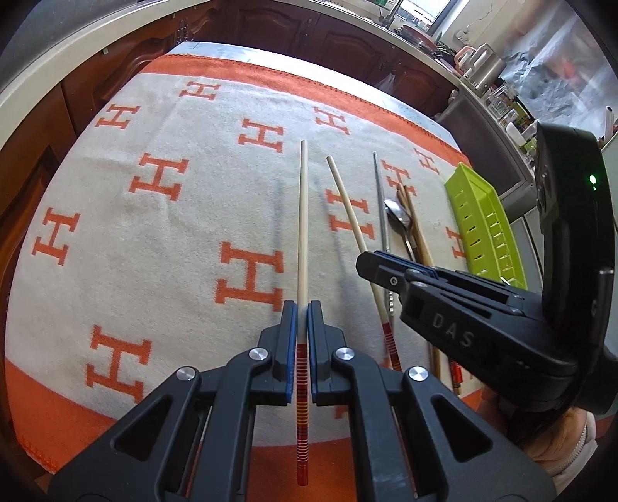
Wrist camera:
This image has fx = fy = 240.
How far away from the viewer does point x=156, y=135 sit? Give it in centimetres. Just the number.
18.1
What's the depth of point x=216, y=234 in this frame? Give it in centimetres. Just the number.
16.3
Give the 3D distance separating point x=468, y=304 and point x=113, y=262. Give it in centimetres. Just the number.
20.4
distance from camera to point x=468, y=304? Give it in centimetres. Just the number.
7.5
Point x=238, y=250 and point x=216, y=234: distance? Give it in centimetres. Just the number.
2.0
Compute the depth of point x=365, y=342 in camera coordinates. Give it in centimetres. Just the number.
16.6
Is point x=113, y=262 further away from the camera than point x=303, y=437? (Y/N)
Y
